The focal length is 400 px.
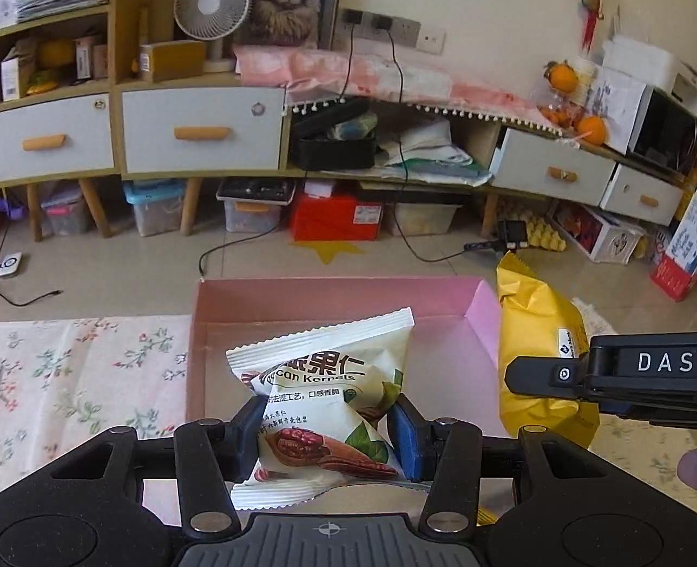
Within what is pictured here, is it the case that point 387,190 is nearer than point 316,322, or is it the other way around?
point 316,322

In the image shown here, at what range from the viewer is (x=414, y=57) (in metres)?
1.06

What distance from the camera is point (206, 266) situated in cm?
90.8

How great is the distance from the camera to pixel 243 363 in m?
0.13

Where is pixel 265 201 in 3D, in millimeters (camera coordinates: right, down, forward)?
(-200, -201, 956)

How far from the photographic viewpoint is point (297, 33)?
0.94m

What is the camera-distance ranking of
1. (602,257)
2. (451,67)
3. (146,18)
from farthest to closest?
(602,257) > (451,67) > (146,18)

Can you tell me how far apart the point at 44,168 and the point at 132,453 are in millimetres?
1001

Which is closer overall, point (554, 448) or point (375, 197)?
point (554, 448)

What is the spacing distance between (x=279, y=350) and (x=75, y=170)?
936mm

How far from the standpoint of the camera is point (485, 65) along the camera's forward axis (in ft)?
3.61

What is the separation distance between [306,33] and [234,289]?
939 millimetres

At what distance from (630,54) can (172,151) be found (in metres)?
1.42

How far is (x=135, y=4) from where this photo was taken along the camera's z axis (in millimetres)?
664

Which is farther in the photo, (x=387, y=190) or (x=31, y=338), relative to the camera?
(x=387, y=190)

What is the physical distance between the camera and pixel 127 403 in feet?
0.81

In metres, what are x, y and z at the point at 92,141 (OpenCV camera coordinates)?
(-0.575, -0.334, 0.743)

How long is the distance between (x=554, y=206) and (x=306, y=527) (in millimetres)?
1691

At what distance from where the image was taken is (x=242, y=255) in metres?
0.96

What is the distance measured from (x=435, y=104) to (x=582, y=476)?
0.96 m

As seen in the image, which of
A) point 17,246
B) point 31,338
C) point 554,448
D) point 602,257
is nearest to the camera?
point 554,448

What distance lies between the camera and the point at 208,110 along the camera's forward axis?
0.78 m

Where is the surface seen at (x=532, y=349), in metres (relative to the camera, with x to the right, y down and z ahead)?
(0.087, 0.030, 0.176)
